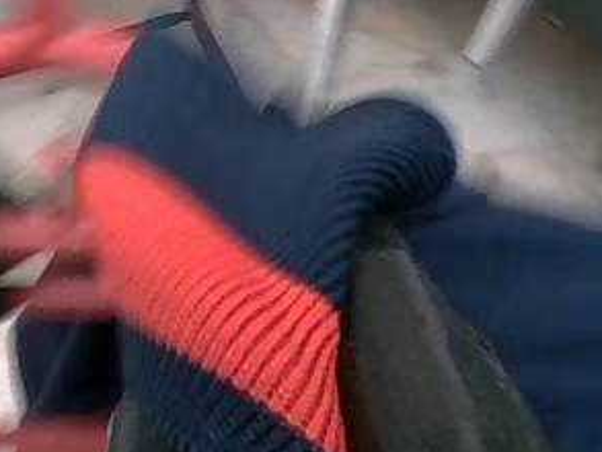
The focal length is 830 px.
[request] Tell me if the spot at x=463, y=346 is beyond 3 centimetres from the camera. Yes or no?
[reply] Yes
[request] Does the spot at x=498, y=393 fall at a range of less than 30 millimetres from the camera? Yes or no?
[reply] No
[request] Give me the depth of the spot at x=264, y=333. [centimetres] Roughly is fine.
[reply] Somewhere near 6 centimetres.
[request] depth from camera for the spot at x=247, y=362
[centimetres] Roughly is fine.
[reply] It's 6 centimetres away.
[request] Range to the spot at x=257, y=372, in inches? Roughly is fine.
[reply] The depth is 2 inches.
